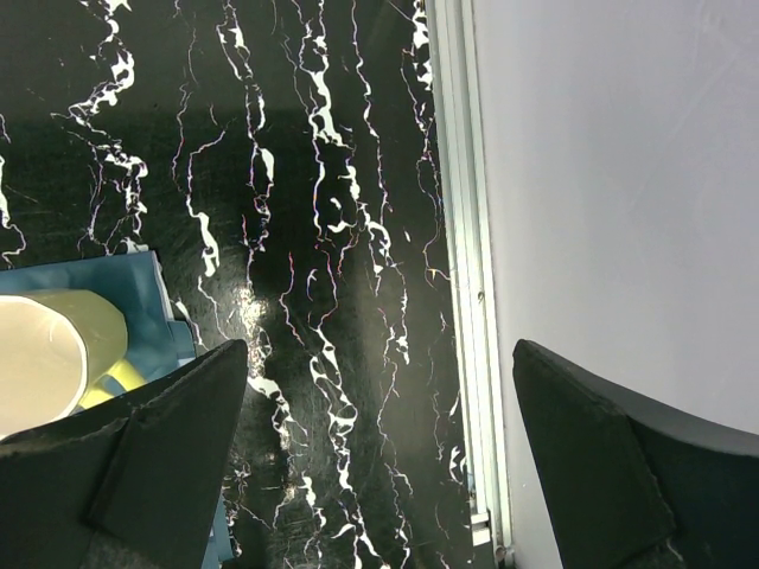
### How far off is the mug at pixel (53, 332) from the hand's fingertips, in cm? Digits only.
31.0

